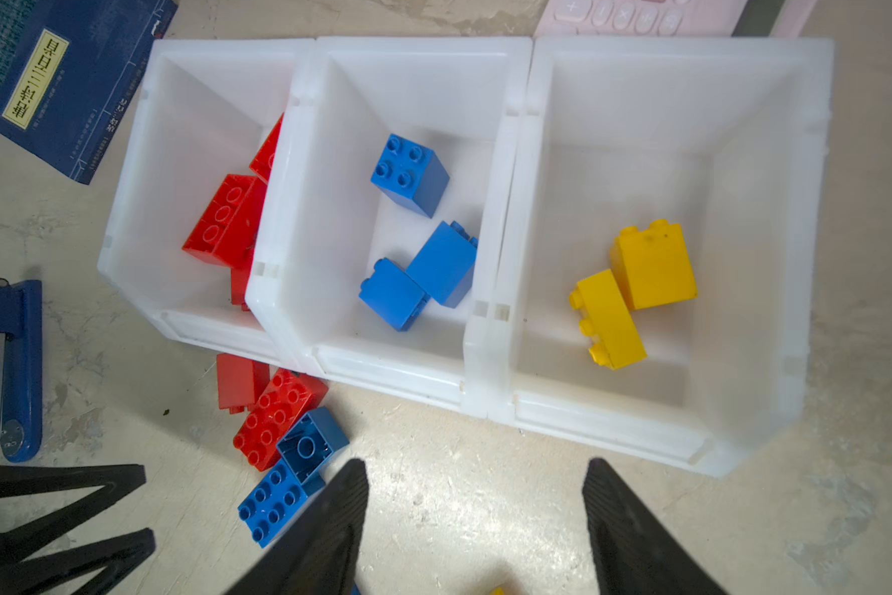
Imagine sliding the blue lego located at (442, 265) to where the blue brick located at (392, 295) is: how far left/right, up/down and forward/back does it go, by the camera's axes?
left by 1.4 inches, down by 0.7 inches, forward by 0.8 inches
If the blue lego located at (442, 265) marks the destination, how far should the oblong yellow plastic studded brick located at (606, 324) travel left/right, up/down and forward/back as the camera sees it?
left by 3.6 inches, up by 1.2 inches, forward by 0.9 inches
